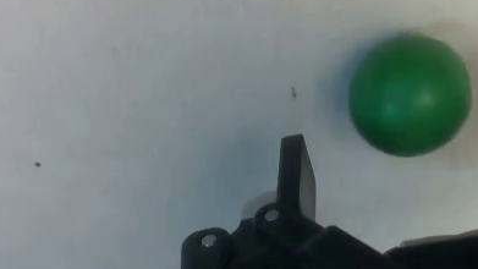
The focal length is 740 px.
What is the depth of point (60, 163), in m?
0.315
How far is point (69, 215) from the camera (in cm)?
33.5
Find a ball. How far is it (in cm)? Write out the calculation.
Position in the image: (411, 94)
Edge pixels: (349, 94), (471, 94)
Span in the image = 471 - 349 = 122 px
Physical span ≈ 4.3 cm
Depth = focal length × physical span / span in the image = 740 × 4.3 / 122 = 26.1 cm
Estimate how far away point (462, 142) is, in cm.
31.0
